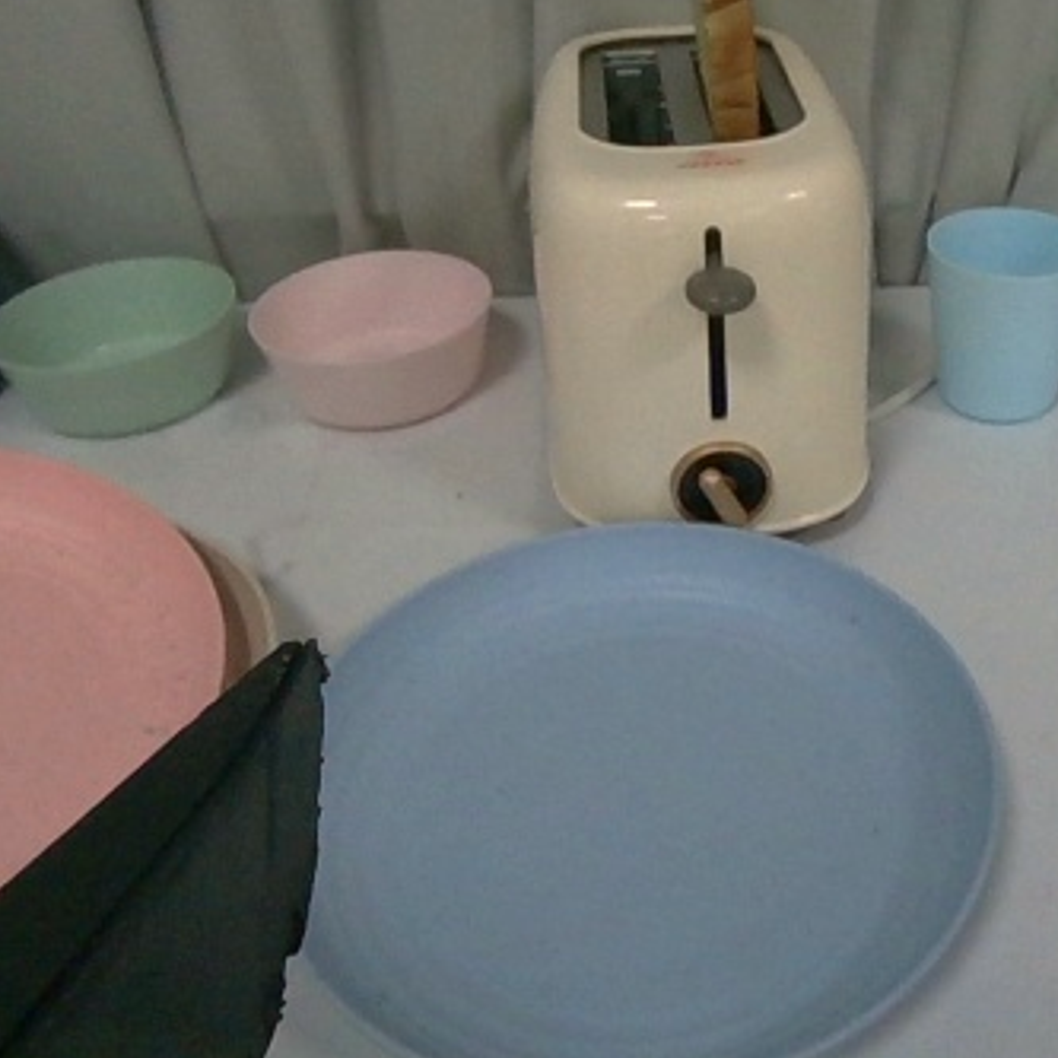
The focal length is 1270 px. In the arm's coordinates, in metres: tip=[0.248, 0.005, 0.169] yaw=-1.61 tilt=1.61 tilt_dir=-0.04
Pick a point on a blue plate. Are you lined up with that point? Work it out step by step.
Blue plate: pixel (662, 776)
Spot straight below the gripper: below the picture
Offset right in the picture ≈ -0.026 m
Offset up in the picture ≈ 0.227 m
Picture right, in the arm's axes = (cos(yaw), sin(yaw)) = (cos(-1.61), sin(-1.61)) = (-0.039, -0.999)
Picture up, in the arm's axes = (-sin(yaw), cos(yaw)) = (0.999, -0.039)
Move = offset right × picture right + offset up × picture up = -0.026 × (-0.039, -0.999) + 0.227 × (0.999, -0.039) = (0.228, 0.017) m
Goal = tip + move = (0.248, 0.005) + (0.228, 0.017) = (0.476, 0.022) m
Distance to move = √(0.228² + 0.017²) = 0.229 m
Lined up (within 0.02 m)? 0.229 ≥ 0.02, so no
